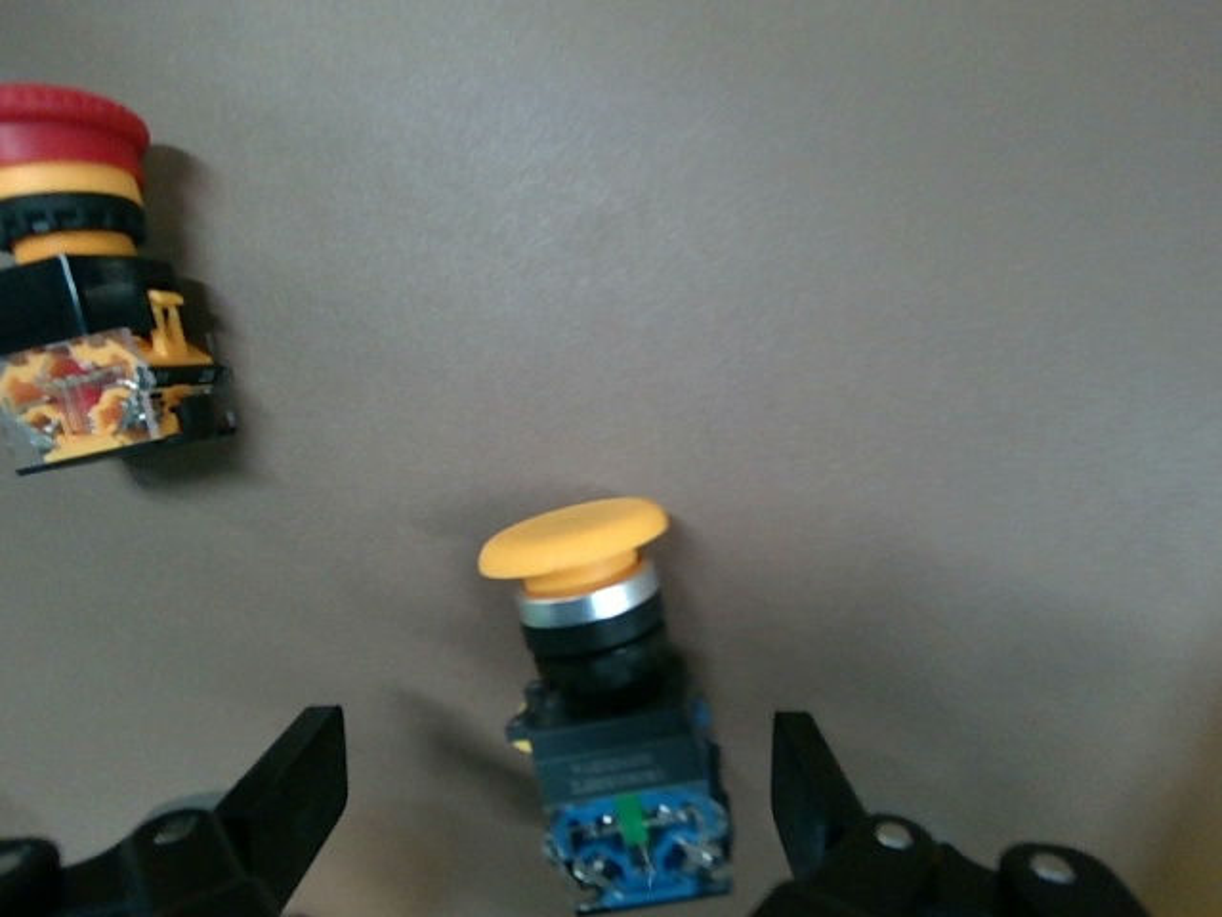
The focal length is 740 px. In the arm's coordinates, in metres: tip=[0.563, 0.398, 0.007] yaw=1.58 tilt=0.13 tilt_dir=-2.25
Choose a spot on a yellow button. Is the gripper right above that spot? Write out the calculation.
Yellow button: at (602, 698)
Spot straight below the gripper: (567, 730)
Error right in the image ≈ 0.010 m
Error up in the image ≈ 0.014 m
Image right, in the arm's axes = (cos(yaw), sin(yaw)) = (cos(1.58), sin(1.58)) = (-0.009, 1.000)
Image up, in the arm's axes = (-sin(yaw), cos(yaw)) = (-1.000, -0.009)
Move = error right × image right + error up × image up = 0.010 × (-0.009, 1.000) + 0.014 × (-1.000, -0.009) = (-0.014, 0.010) m
Goal = tip + move = (0.563, 0.398) + (-0.014, 0.010) = (0.549, 0.408) m
Distance to move = √((-0.014)² + 0.010²) = 0.017 m
Lined up (within 0.02 m)? 0.017 < 0.02, so yes
